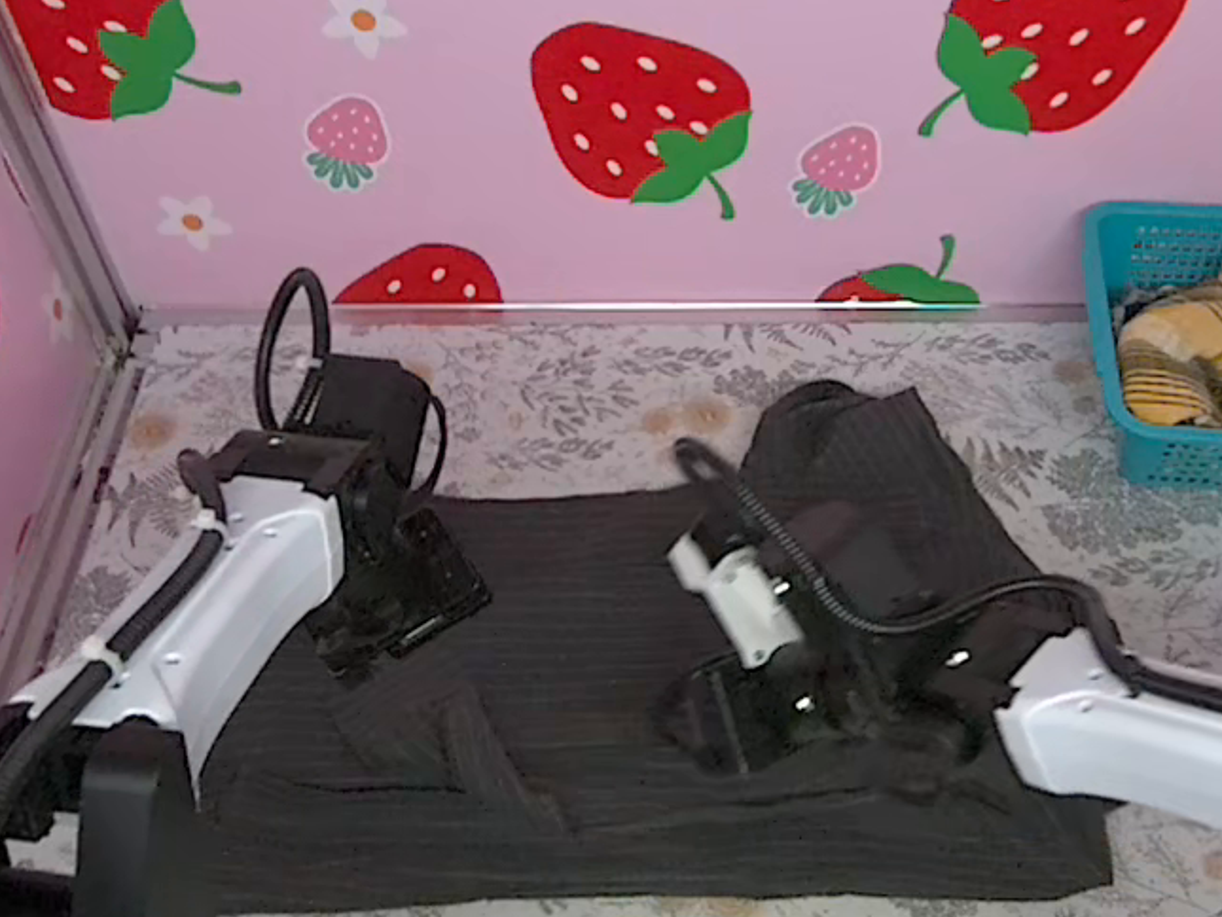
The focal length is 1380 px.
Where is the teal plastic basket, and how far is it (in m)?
(1133, 247), 1.197 m
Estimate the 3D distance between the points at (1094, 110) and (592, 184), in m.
0.416
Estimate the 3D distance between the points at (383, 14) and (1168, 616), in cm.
74.7
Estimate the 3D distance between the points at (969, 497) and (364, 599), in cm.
53.0
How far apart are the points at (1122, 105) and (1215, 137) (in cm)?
9.1
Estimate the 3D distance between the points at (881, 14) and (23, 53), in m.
0.655
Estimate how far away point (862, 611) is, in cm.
68.0
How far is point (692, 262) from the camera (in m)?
1.234
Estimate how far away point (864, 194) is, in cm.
117.5
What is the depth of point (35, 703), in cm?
49.8
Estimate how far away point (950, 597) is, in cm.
70.0
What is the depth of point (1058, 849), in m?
0.903
